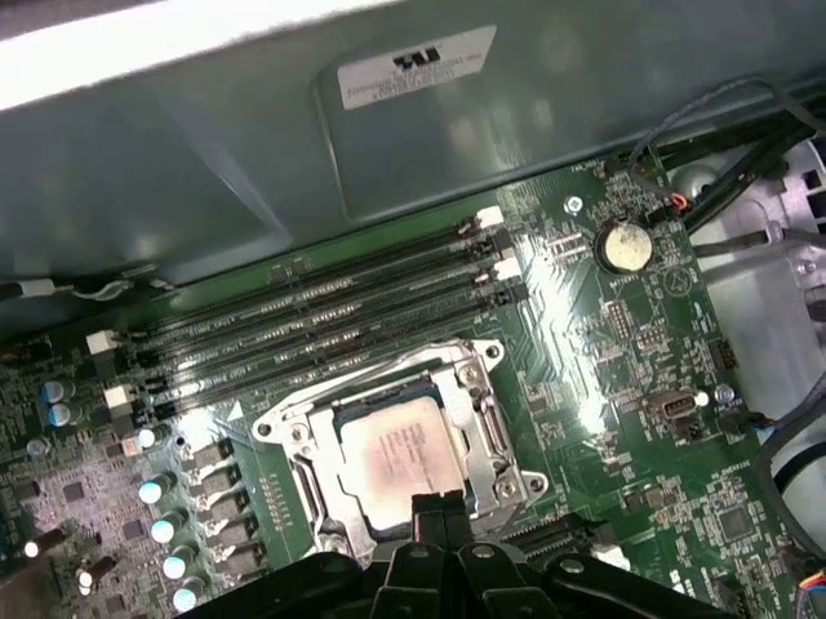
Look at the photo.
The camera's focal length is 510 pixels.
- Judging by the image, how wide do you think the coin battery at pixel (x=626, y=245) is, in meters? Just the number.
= 0.024
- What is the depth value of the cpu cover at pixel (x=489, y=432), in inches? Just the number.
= 7.8
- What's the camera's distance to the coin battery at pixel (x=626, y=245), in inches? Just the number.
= 8.1
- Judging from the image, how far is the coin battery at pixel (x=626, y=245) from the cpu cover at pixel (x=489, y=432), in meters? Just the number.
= 0.093
